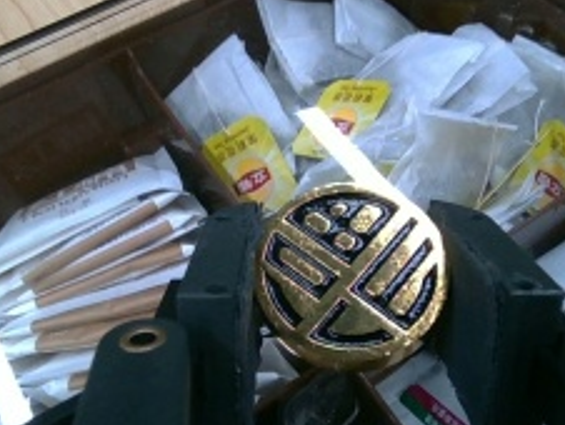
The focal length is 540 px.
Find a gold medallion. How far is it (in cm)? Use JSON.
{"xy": [351, 271], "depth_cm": 8.6}
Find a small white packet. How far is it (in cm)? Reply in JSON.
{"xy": [318, 61], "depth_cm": 19.3}
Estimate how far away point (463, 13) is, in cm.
20.8
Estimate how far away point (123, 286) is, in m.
0.151
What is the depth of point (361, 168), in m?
0.156
